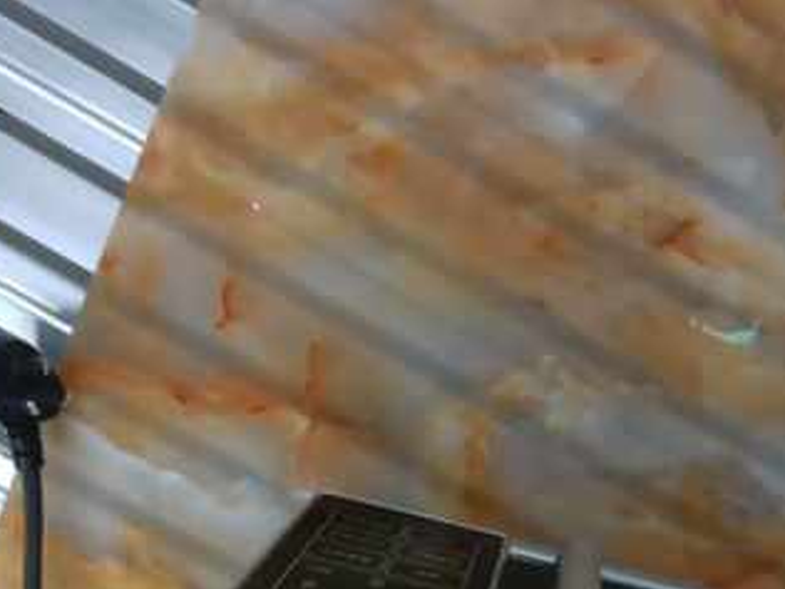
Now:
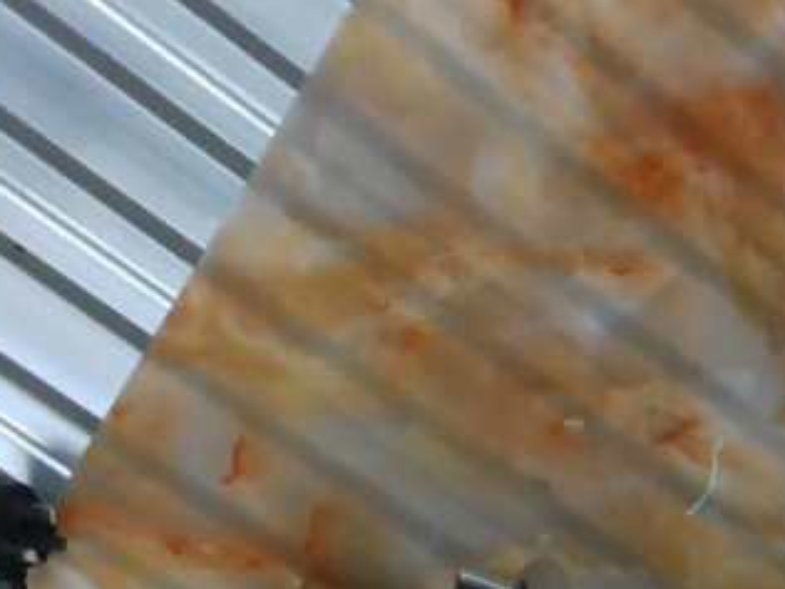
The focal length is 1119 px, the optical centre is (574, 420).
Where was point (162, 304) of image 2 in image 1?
[134, 149]
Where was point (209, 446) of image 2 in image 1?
[199, 291]
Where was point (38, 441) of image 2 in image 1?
[37, 300]
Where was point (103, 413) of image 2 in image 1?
[93, 267]
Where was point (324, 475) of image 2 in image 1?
[314, 312]
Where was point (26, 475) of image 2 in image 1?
[32, 336]
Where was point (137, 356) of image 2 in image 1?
[118, 205]
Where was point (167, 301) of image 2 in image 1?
[138, 146]
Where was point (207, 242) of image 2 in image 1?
[167, 78]
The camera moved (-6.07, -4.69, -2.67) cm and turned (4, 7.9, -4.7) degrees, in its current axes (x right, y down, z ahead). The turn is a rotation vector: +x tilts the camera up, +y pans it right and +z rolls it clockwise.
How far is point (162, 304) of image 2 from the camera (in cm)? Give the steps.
In image 1: (134, 149)
Lens distortion: small
With the camera's turn undone = (134, 149) rotated by (-4, -7.9, 4.7) degrees = (-24, 172)
Parallax in x = -24 - 162 = -186 px
Pixels from centre = -24 - 574 = -598 px
Depth = (focal length * move right - pixels from centre * move ahead) / parallax = (1119 * (-6.07) - (-598) * (-2.67)) / (-186) = (-6792.33 - 1596.66) / (-186) = -8388.99 / (-186) = 45.1 cm
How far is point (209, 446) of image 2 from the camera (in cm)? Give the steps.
In image 1: (199, 291)
Lens distortion: small
With the camera's turn undone = (199, 291) rotated by (-4, -7.9, 4.7) degrees = (31, 326)
Parallax in x = 31 - 209 = -178 px
Pixels from centre = 31 - 574 = -543 px
Depth = (focal length * move right - pixels from centre * move ahead) / parallax = (1119 * (-6.07) - (-543) * (-2.67)) / (-178) = (-6792.33 - 1449.81) / (-178) = -8242.14 / (-178) = 46.3 cm
